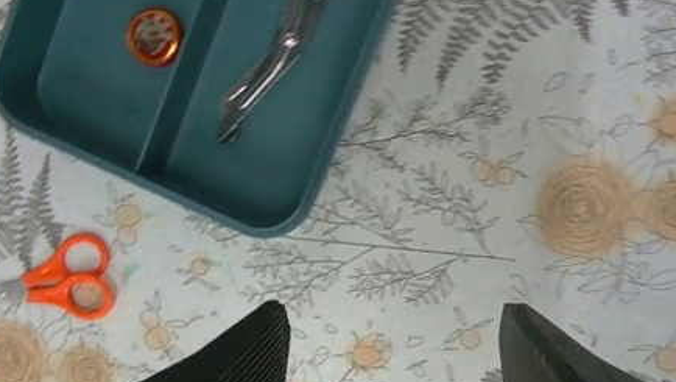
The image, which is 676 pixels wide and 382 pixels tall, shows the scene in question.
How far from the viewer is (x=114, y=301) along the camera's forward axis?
1.098 ft

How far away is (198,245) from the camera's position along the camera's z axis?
32.7 centimetres

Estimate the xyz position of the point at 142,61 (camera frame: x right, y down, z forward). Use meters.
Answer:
(-0.088, -0.058, 0.320)

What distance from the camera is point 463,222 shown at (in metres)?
0.302

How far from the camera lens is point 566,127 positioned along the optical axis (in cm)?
29.2

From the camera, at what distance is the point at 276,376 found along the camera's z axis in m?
0.139

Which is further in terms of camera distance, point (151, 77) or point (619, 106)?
point (151, 77)

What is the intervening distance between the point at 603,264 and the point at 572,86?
0.080 m

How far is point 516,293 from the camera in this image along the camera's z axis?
29.8cm

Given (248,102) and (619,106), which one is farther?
(248,102)

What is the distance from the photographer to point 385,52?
30.7cm

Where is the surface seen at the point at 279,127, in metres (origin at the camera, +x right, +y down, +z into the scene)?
(-0.026, -0.029, 0.315)

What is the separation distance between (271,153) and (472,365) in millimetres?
135

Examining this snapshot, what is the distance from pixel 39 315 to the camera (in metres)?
0.345

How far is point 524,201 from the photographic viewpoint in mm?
296

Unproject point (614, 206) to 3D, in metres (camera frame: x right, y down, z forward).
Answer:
(0.122, 0.007, 0.288)

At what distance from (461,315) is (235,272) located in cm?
10.8

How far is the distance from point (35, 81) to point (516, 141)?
0.748ft

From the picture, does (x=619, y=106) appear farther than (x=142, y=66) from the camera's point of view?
No

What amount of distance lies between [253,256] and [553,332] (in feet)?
0.716

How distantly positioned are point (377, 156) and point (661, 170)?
12.5 cm
